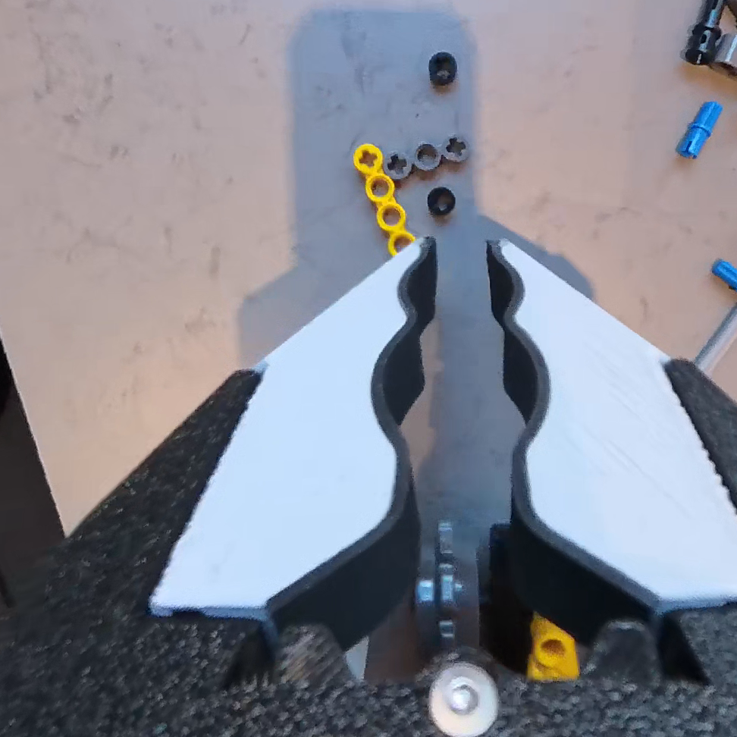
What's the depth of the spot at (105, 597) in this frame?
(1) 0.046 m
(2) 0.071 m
2

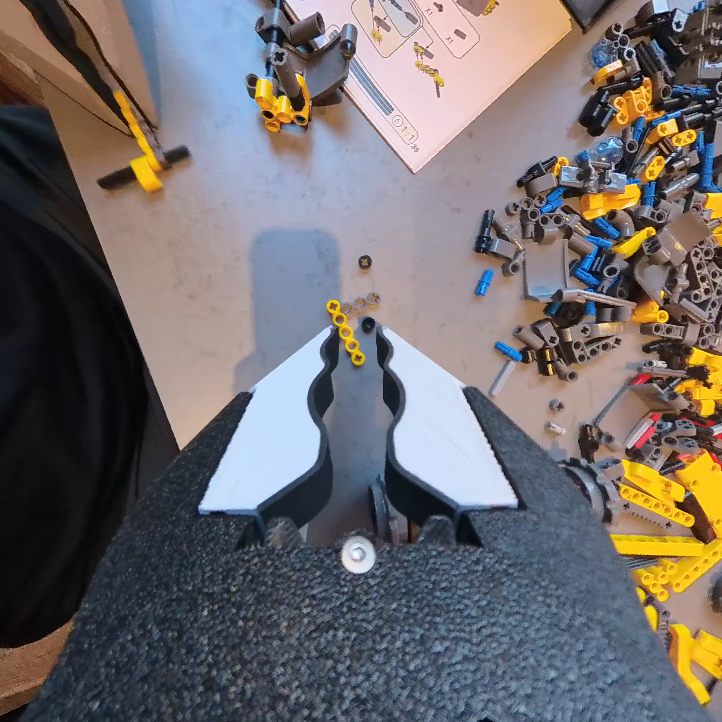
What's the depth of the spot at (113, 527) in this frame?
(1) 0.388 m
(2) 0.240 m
2

